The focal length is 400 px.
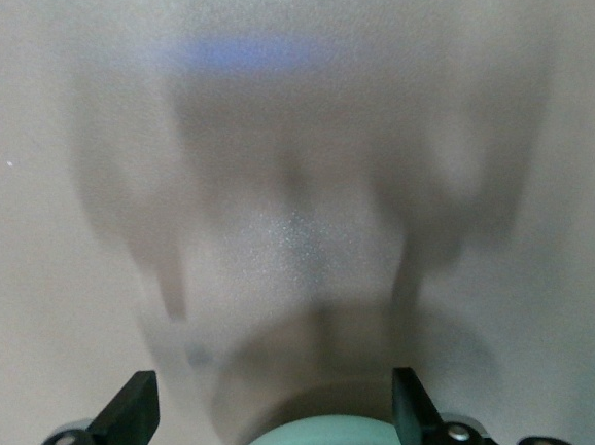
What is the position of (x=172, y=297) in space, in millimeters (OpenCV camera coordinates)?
(-49, 30, 158)

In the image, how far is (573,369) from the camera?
166 mm

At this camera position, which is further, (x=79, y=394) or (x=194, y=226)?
(x=79, y=394)

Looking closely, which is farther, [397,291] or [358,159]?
[397,291]

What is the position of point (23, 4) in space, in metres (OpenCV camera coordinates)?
(-0.078, -0.062, 0.114)

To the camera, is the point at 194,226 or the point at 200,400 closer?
the point at 194,226

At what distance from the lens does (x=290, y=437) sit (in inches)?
6.61

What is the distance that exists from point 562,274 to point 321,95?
11.2 centimetres

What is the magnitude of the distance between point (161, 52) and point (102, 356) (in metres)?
0.130

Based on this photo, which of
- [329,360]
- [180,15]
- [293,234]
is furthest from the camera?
[329,360]

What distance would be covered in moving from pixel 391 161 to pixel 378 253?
0.035m

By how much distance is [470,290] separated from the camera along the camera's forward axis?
0.151 m

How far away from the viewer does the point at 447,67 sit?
11.7 cm

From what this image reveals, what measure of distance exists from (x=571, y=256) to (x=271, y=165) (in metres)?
0.114

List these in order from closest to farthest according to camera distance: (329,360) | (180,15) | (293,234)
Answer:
(180,15)
(293,234)
(329,360)

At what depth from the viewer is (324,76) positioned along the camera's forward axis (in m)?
0.120

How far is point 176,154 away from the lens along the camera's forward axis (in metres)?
0.132

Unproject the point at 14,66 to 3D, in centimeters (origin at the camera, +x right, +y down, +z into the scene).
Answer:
(-8.6, -4.7, 12.2)

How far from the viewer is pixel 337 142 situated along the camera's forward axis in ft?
0.420

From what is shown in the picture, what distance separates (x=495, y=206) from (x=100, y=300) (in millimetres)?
154

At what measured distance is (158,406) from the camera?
148mm

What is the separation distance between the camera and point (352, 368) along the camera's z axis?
0.170 metres

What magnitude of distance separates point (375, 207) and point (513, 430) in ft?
0.443
